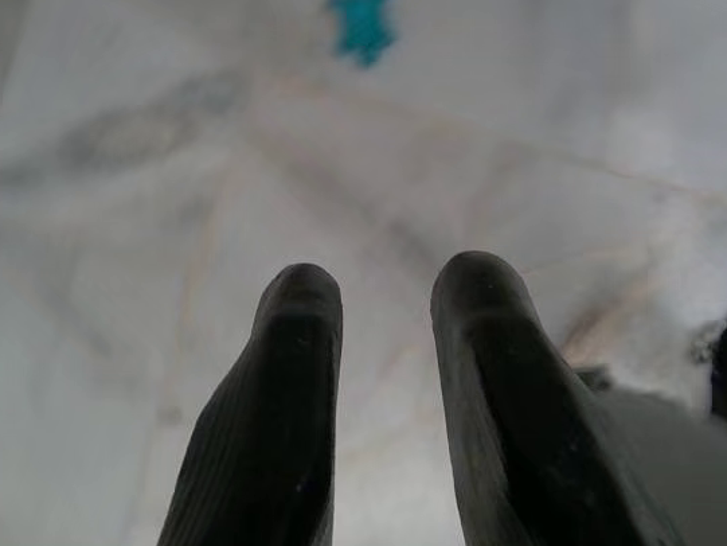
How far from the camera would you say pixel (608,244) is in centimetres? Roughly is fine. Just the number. 61
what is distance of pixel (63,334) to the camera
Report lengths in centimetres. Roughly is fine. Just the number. 70
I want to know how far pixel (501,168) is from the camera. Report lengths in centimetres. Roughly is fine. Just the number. 62
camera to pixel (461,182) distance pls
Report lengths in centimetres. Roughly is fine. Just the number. 62
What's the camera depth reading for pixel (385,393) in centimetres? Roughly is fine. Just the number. 65
